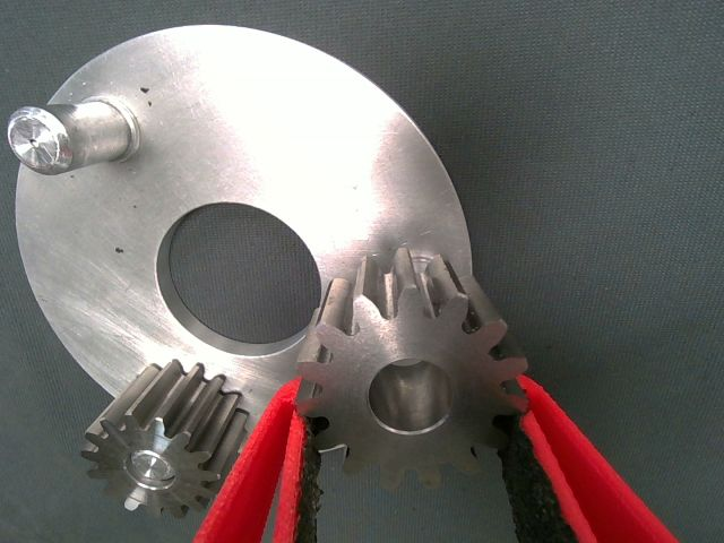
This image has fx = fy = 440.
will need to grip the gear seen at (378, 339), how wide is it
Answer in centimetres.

Around 3.9 cm, I'd say.

